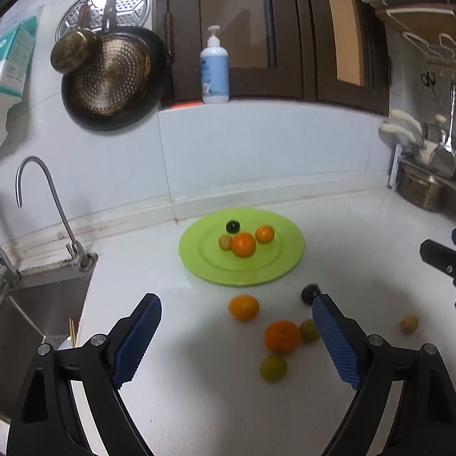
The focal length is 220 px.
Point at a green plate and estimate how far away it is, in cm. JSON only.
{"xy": [203, 257], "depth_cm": 35.3}
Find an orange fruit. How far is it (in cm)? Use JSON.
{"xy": [283, 336], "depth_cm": 20.4}
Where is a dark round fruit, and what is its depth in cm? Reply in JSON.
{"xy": [232, 227], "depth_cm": 40.3}
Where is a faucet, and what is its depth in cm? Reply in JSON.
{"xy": [82, 262], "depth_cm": 35.7}
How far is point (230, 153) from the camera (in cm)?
44.2
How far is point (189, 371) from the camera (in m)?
0.203
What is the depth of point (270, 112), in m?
0.411
